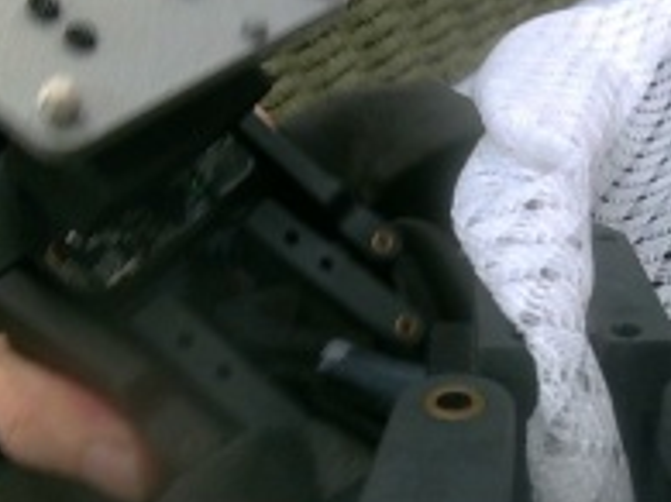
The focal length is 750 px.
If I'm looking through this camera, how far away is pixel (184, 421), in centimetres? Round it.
15
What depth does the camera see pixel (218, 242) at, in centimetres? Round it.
17
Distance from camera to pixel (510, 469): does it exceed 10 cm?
No
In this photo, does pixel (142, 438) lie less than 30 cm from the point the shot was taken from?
Yes
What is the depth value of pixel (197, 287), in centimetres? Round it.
16
